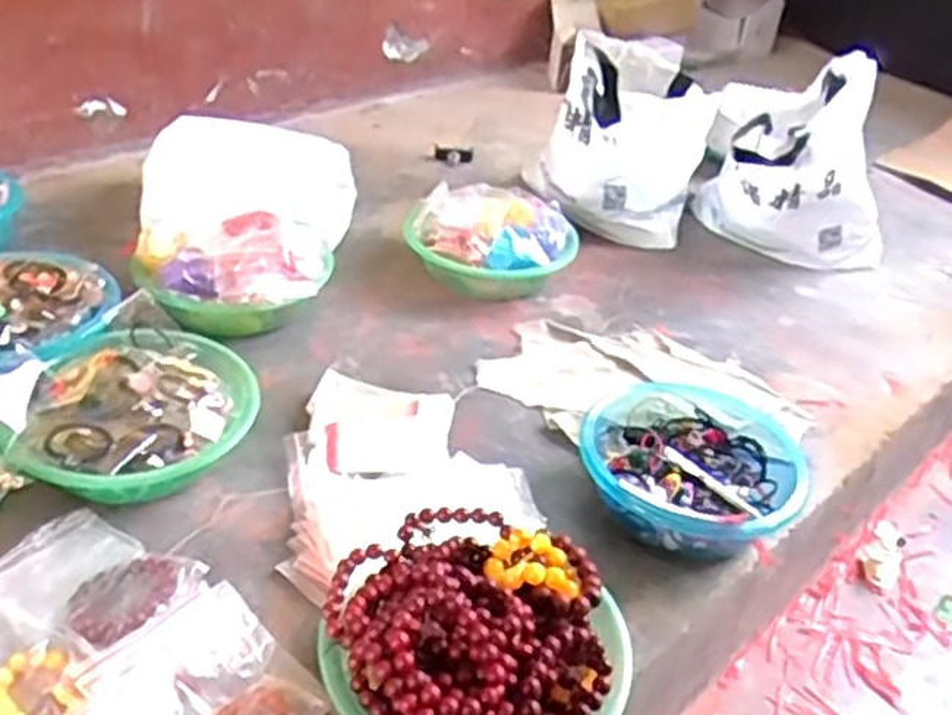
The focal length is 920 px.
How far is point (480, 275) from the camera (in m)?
1.212
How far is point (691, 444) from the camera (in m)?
0.919
